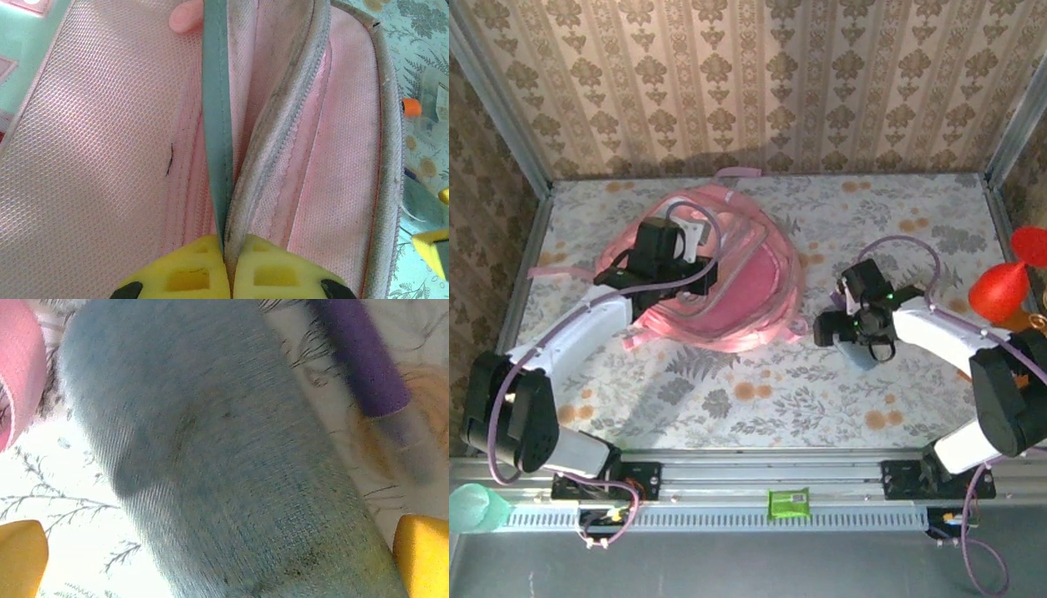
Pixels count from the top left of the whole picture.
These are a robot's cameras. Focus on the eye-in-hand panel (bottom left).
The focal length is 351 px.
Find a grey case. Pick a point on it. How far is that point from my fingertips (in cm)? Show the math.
Where the fingertips would meet: pixel (220, 535), depth ≈ 9.3 cm
Grey case: pixel (223, 483), depth ≈ 8.4 cm
Ahead = object depth - fingertip depth = 8.4 - 9.3 = -0.9 cm
Right of the fingertips ≈ 0.0 cm
Down from the fingertips ≈ -1.6 cm
Total distance = sqrt(ahead^2 + right^2 + down^2) = sqrt((-0.9)^2 + 0.0^2 + (-1.6)^2) = 1.8 cm
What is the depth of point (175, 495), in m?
0.09
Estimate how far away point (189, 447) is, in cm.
8.6
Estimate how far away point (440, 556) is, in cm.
7.6
